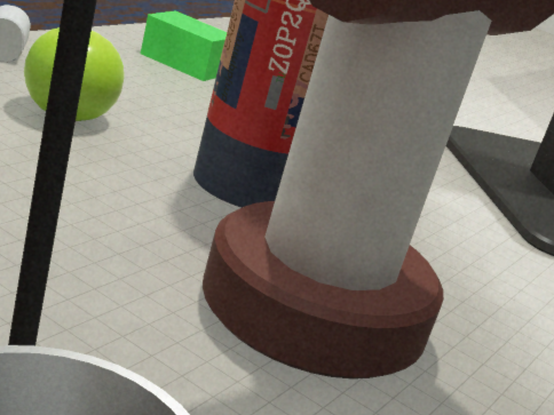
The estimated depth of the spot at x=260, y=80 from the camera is 52.2cm.
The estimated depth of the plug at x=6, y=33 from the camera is 66.1cm.
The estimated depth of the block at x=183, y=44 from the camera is 75.4cm.
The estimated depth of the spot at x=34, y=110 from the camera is 60.6cm.
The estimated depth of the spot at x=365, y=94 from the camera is 38.3cm.
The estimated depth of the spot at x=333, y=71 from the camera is 39.1cm.
